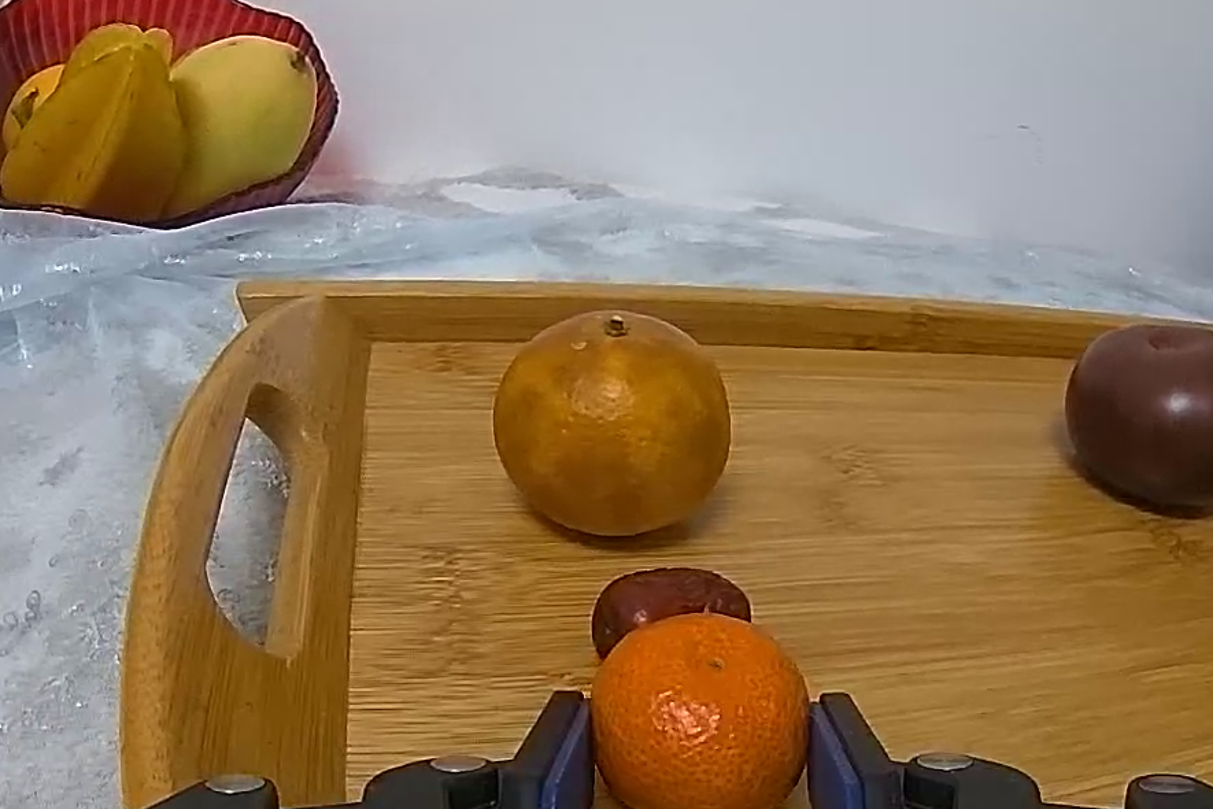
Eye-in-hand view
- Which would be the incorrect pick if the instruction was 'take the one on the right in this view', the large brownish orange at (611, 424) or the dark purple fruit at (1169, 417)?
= the large brownish orange
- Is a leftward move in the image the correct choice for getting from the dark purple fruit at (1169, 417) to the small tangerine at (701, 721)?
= yes
